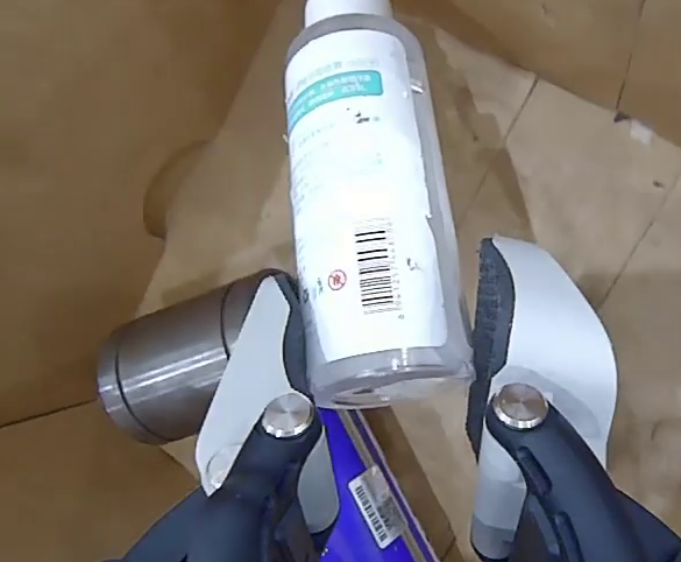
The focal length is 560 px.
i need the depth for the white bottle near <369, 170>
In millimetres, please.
Approx. 121mm.

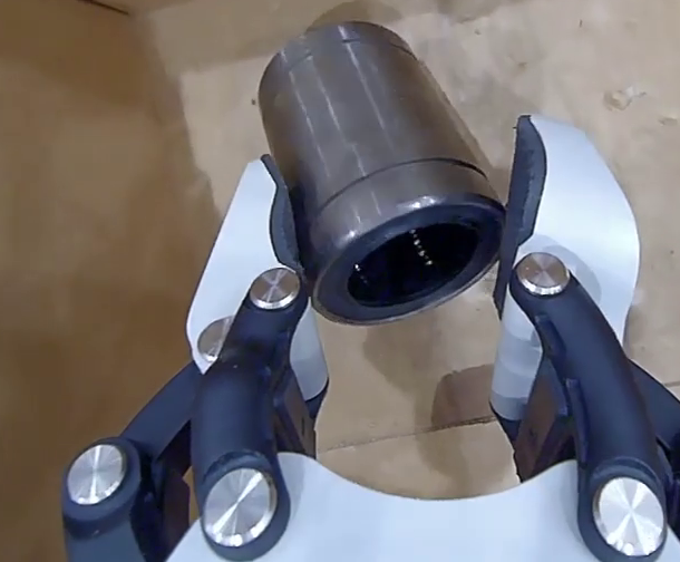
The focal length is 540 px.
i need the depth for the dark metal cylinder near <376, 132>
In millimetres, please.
Approx. 113mm.

